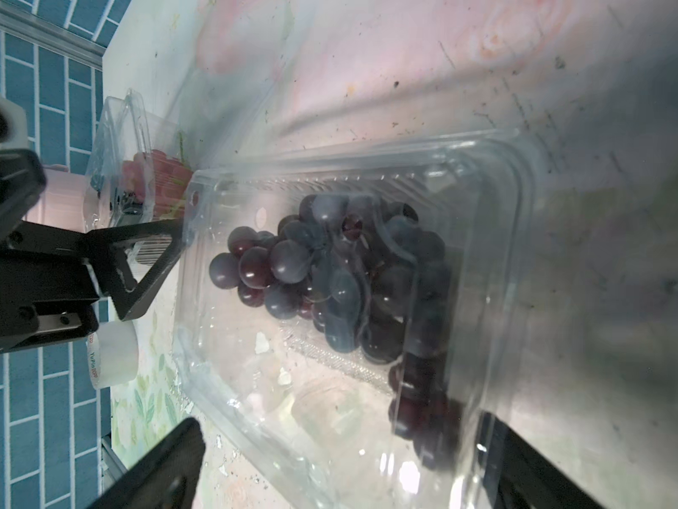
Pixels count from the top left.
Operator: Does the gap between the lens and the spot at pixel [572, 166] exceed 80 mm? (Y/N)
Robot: Y.
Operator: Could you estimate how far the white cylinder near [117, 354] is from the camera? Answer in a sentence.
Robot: The range from the camera to the white cylinder near [117, 354] is 405 mm.
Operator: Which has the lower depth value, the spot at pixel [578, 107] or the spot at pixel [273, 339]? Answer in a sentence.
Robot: Out of the spot at pixel [578, 107] and the spot at pixel [273, 339], closest to the camera is the spot at pixel [578, 107].
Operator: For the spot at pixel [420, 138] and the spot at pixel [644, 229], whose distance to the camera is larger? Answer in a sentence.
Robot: Of the spot at pixel [420, 138] and the spot at pixel [644, 229], the camera is farther from the spot at pixel [420, 138].
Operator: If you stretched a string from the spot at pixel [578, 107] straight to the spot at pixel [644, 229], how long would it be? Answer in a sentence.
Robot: The spot at pixel [578, 107] and the spot at pixel [644, 229] are 48 mm apart.
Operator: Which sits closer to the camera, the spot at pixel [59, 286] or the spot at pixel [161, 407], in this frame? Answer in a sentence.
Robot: Of the spot at pixel [59, 286] and the spot at pixel [161, 407], the one in front from the camera's view is the spot at pixel [59, 286].
